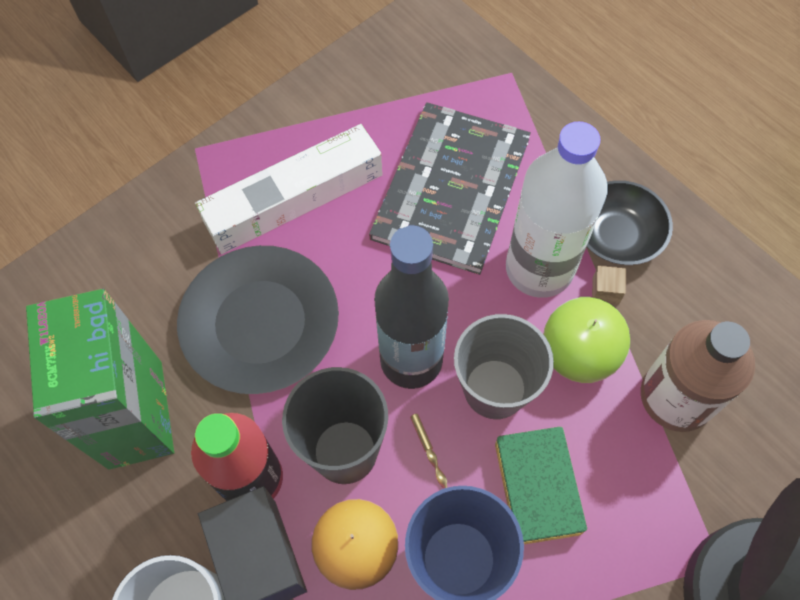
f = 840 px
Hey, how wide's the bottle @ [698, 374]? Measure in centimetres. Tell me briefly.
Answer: Somewhere near 6.6 cm.
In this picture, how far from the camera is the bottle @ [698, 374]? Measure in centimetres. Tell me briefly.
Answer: About 67.5 cm.
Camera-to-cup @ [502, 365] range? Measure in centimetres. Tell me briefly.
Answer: 79.3 cm.
